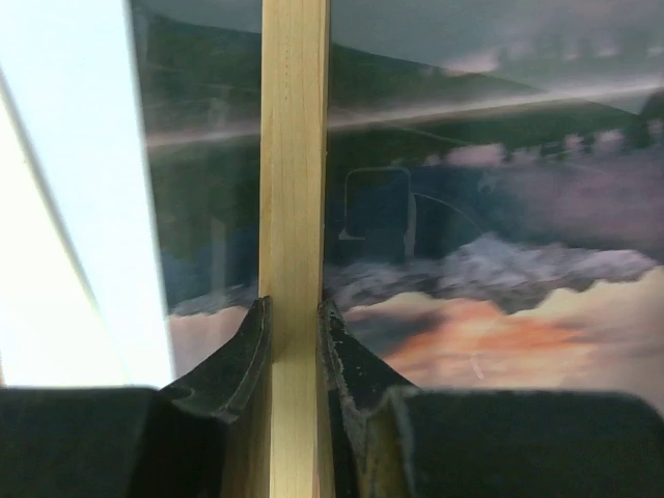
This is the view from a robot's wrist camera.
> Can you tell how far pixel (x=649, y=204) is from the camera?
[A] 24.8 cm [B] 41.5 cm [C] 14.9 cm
[C] 14.9 cm
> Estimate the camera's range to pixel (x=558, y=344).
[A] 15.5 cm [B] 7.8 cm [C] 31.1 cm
[A] 15.5 cm
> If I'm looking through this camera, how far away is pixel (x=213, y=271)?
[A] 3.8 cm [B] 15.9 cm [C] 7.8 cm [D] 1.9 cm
[B] 15.9 cm
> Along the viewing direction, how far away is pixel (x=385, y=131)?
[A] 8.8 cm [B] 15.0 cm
[B] 15.0 cm
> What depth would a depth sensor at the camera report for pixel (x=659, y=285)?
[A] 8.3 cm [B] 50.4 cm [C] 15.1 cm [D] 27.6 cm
[C] 15.1 cm
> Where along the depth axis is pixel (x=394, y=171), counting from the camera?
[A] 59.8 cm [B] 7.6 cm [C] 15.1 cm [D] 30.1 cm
[C] 15.1 cm
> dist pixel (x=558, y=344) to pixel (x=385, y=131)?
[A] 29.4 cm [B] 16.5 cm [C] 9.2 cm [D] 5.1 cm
[C] 9.2 cm
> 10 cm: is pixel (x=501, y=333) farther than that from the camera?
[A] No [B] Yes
[B] Yes
